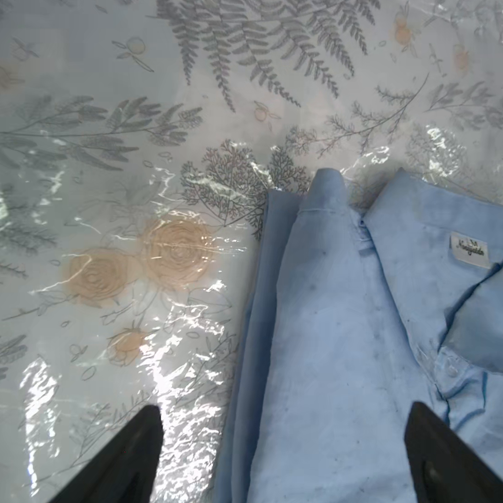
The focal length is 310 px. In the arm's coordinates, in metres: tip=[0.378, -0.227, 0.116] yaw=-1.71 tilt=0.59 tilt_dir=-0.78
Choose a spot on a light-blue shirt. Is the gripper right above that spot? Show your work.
Light-blue shirt: pixel (398, 326)
Spot straight below the gripper: (218, 332)
Error right in the image ≈ 0.108 m
Error up in the image ≈ 0.001 m
Image right, in the arm's axes = (cos(yaw), sin(yaw)) = (cos(-1.71), sin(-1.71)) = (-0.139, -0.990)
Image up, in the arm's axes = (-sin(yaw), cos(yaw)) = (0.990, -0.139)
Move = error right × image right + error up × image up = 0.108 × (-0.139, -0.990) + 0.001 × (0.990, -0.139) = (-0.014, -0.107) m
Goal = tip + move = (0.378, -0.227) + (-0.014, -0.107) = (0.364, -0.334) m
Length of the move = √((-0.014)² + (-0.107)²) = 0.108 m
Lined up (within 0.02 m)? 0.108 ≥ 0.02, so no
